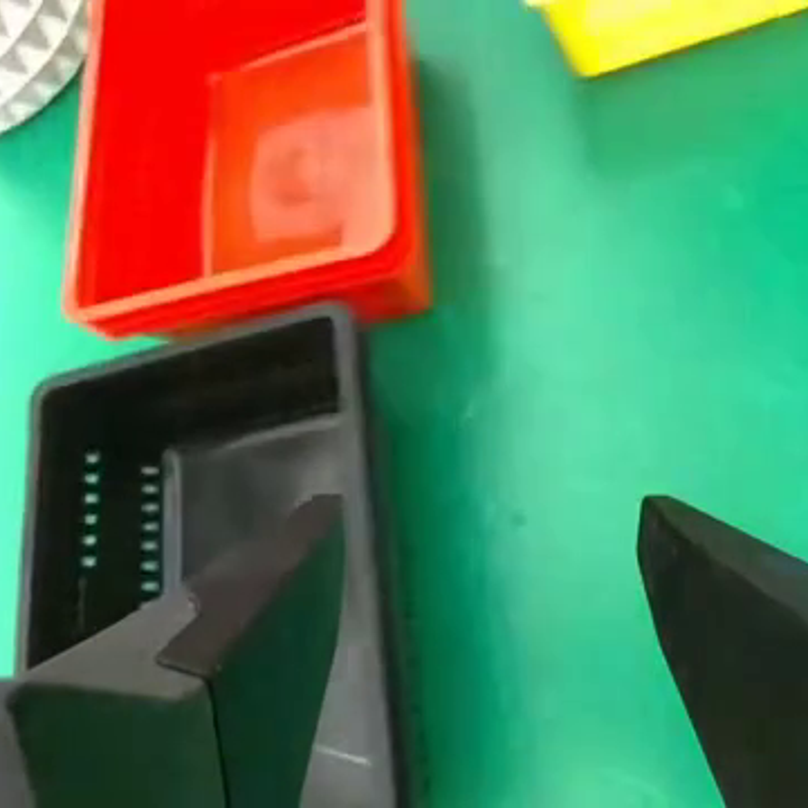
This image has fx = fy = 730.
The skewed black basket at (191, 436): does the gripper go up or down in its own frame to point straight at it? Down
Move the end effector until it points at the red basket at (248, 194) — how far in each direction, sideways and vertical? Left by 8.1 cm; up by 3.8 cm
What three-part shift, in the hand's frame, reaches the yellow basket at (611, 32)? Right by 5.2 cm; up by 9.3 cm; forward by 17.7 cm
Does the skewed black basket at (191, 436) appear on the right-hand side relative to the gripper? No
